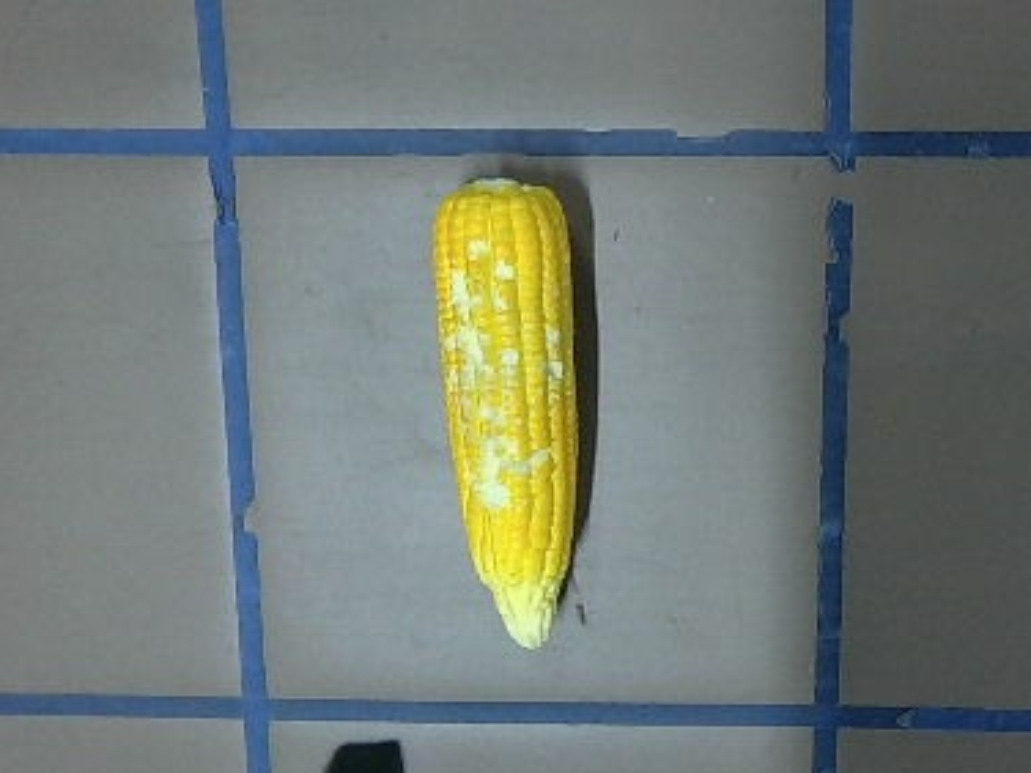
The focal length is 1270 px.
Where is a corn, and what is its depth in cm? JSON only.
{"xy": [503, 278], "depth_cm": 45.6}
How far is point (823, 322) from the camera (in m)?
0.50
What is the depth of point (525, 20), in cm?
48.2
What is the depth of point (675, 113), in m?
0.49
